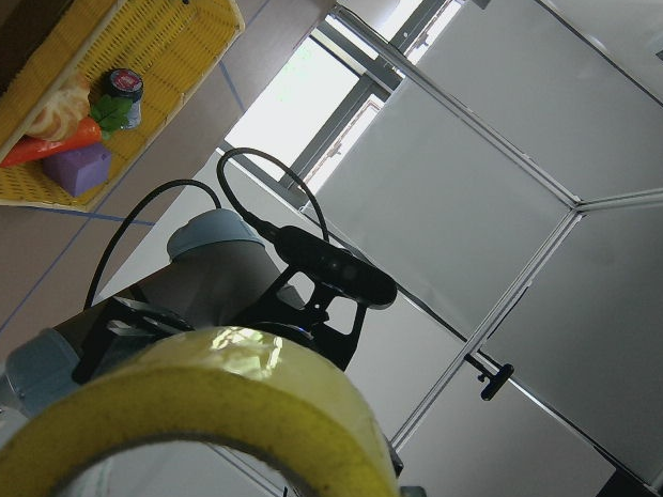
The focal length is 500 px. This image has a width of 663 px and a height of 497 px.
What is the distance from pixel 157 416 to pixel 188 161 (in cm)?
123.7

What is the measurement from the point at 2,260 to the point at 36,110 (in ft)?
1.311

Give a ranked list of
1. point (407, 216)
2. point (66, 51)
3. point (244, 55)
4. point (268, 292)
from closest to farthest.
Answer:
point (268, 292) → point (66, 51) → point (244, 55) → point (407, 216)

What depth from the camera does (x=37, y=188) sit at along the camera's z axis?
26.03 inches

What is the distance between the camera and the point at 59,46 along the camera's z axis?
525mm

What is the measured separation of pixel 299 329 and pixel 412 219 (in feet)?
8.118

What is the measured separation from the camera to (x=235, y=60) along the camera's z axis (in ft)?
3.503

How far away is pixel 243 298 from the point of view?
0.377m

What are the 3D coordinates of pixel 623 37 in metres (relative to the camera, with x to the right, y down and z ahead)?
(1.513, -1.091, 2.549)

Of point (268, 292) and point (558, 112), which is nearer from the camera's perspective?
point (268, 292)

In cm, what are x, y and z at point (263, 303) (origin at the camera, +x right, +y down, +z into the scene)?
(-4.7, 3.8, 34.2)

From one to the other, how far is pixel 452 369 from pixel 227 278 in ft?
3.745

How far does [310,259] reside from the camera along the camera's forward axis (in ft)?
1.039

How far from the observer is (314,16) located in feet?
4.348

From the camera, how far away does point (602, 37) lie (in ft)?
8.730

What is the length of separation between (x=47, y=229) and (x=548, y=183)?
125.1cm

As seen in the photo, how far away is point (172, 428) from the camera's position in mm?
90

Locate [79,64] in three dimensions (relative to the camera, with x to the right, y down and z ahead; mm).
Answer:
(-316, -231, 623)

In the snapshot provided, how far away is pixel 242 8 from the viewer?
0.919 meters

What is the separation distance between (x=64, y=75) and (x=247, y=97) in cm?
83.6

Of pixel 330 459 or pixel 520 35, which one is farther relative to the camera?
pixel 520 35

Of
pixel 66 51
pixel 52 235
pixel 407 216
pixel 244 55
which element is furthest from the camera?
pixel 407 216

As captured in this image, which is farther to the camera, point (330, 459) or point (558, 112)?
point (558, 112)
